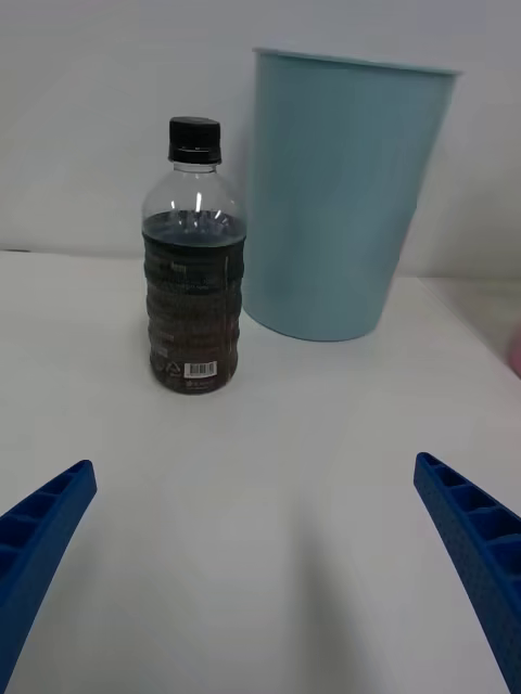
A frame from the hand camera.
the surface at <392, 368> distance from lens: 38 cm.
the surface at <431, 407>/the surface at <470, 658> closer to camera: The surface at <470, 658>.
nearest pick (the surface at <356, 242>, the surface at <297, 81>): The surface at <297, 81>.
the surface at <388, 80> depth from viewpoint: 27 cm.
camera-to-surface at <295, 396> distance: 33 cm.
